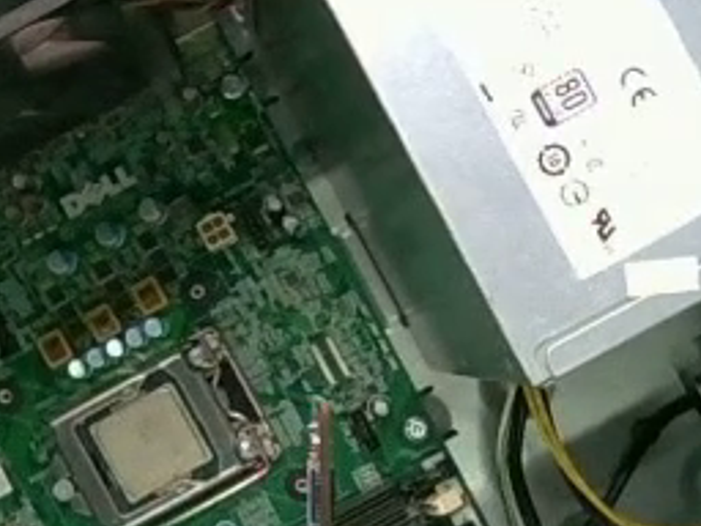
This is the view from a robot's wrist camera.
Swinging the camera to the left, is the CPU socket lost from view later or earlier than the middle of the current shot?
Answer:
later
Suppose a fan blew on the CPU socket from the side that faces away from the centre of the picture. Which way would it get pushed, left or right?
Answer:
right
